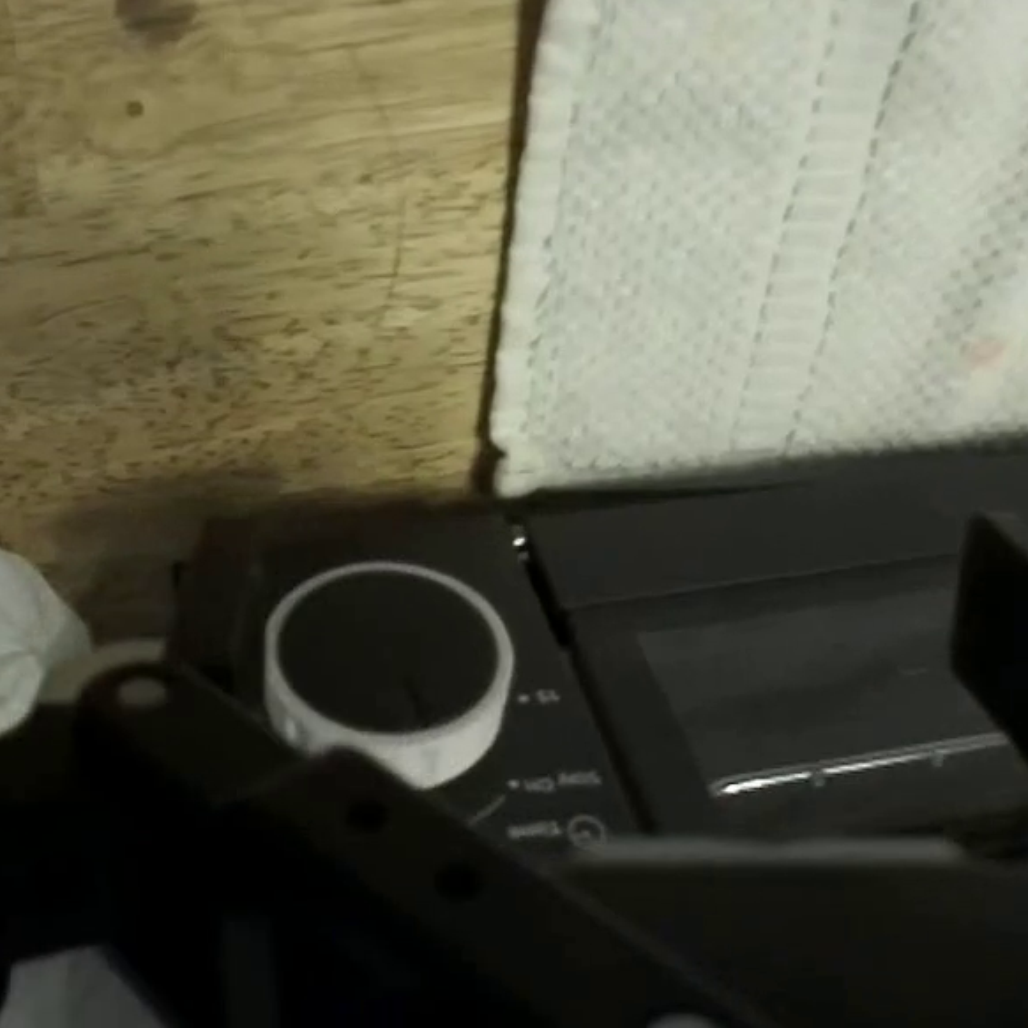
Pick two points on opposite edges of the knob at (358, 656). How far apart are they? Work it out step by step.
True span ≈ 4.2 cm
Edge pixels: (267, 627), (504, 703)
Apparent span = √((504 - 267)² + (703 - 627)²) = 249 px
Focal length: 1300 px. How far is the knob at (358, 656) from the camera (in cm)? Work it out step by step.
Distance from the camera = focal length · true span / apparent span = 1300 · 4.2 / 249 = 21.9 cm
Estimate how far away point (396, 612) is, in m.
0.224
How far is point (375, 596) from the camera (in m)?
0.226
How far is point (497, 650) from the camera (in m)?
0.218
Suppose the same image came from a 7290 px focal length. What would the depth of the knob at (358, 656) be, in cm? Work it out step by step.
Distance from the camera = focal length · true span / apparent span = 7290 · 4.2 / 249 = 123.0 cm
